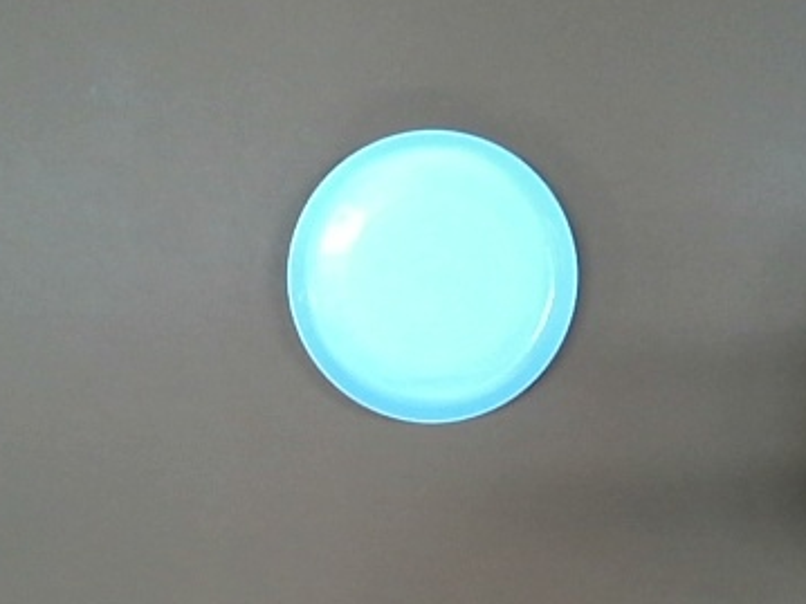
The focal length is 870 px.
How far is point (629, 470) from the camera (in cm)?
59.4
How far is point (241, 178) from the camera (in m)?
0.566
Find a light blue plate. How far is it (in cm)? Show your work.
Position in the image: (432, 250)
Edges: (432, 131), (432, 421)
Apparent size = 421 - 131 = 290 px
Physical size ≈ 18.5 cm
Depth = focal length · physical size / apparent size = 870 · 18.5 / 290 = 55.5 cm
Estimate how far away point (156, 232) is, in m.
0.572
